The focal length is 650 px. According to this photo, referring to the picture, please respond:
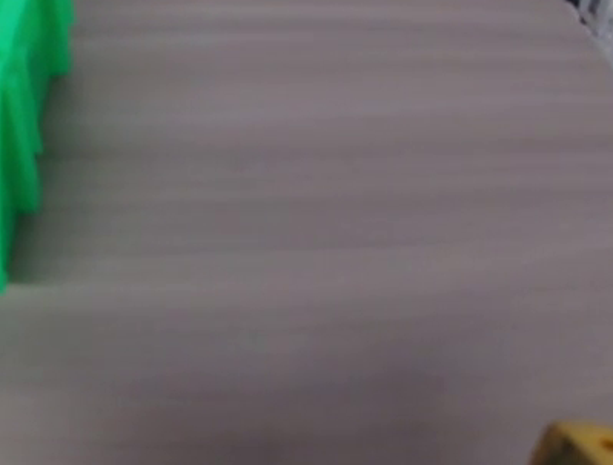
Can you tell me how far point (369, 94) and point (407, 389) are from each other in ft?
0.512

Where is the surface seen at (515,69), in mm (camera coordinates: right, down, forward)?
(118, -88, 339)

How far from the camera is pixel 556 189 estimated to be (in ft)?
0.926

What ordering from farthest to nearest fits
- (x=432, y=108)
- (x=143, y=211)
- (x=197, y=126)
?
(x=432, y=108) → (x=197, y=126) → (x=143, y=211)

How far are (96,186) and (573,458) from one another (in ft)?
0.718

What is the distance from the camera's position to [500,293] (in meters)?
0.242

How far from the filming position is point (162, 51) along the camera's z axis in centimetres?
31.9

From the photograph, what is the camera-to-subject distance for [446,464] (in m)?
0.197

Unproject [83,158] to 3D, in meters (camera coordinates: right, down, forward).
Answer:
(-0.096, -0.031, 0.265)

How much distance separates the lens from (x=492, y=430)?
0.673ft

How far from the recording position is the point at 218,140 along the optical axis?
11.06 inches

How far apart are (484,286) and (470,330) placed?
0.022m

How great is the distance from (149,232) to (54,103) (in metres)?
0.094

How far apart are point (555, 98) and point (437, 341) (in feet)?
0.566

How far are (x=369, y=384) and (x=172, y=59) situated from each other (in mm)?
195

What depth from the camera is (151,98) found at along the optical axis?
29.4 cm

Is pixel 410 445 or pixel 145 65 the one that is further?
pixel 145 65

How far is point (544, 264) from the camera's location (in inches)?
9.98

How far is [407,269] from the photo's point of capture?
0.809 feet

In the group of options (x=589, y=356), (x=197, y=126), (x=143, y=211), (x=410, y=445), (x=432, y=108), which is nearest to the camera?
(x=410, y=445)

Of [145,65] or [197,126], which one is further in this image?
[145,65]

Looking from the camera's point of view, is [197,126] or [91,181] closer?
[91,181]

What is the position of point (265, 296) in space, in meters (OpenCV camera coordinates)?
(-0.015, 0.023, 0.232)
